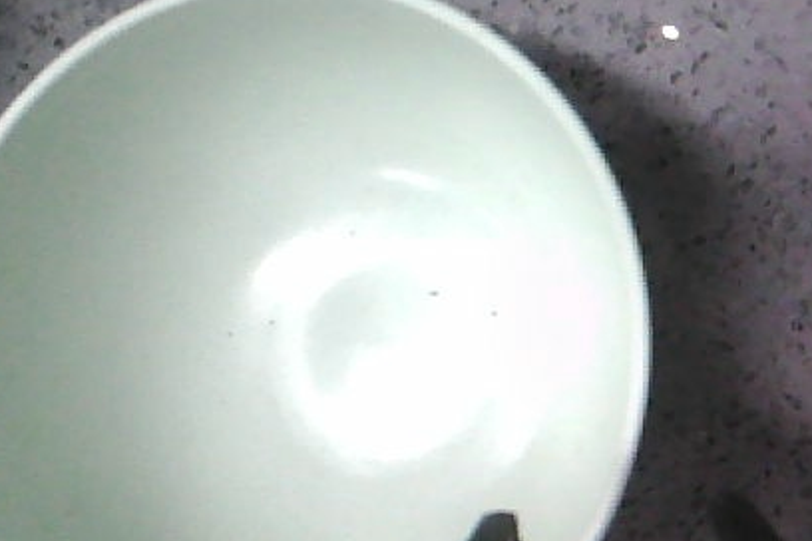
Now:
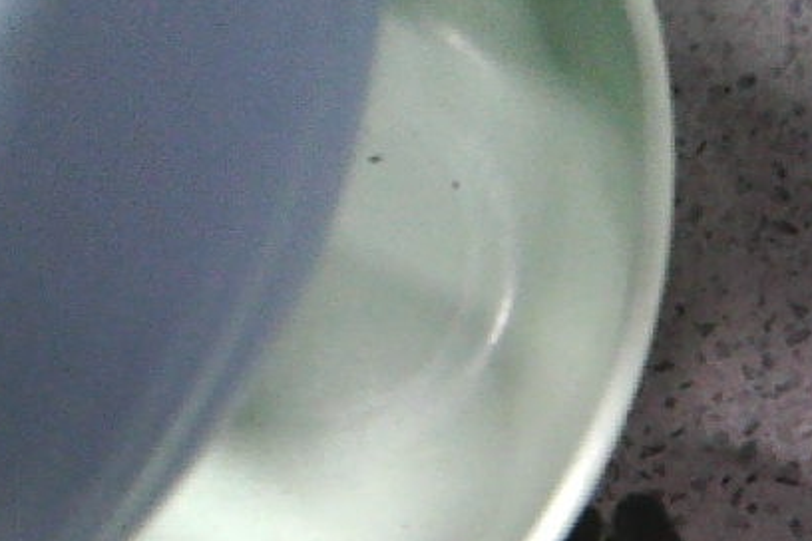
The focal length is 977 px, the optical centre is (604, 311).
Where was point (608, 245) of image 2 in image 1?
[598, 377]
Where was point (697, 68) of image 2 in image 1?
[661, 233]
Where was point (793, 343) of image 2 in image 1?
[726, 431]
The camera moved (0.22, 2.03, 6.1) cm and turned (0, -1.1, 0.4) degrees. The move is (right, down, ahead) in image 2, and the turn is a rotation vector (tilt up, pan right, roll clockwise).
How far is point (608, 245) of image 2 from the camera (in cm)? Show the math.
Same point in image 1: (598, 377)
Lens distortion: small
Without the rotation = (598, 377) rotated by (0, 1.1, -0.4) degrees = (617, 377)
Disparity in y = 377 − 245 = 132 px
Pixels from centre = 377 − 311 = 66 px
Depth = (focal length × move down − pixels from centre × move ahead) ÷ disparity = (977 × 2.03 − 66 × 6.1) ÷ 132 = (1983.31 − 402.6) ÷ 132 = 1580.71 ÷ 132 = 12.0 cm
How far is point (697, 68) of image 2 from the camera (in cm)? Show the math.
Same point in image 1: (661, 233)
Lens distortion: small
Without the rotation = (661, 233) rotated by (0, 1.1, -0.4) degrees = (679, 232)
Disparity in y = 232 − 68 = 164 px
Pixels from centre = 232 − 311 = -79 px
Depth = (focal length × move down − pixels from centre × move ahead) ÷ disparity = (977 × 2.03 − (-79) × 6.1) ÷ 164 = (1983.31 − (-481.9)) ÷ 164 = 2465.21 ÷ 164 = 15.0 cm
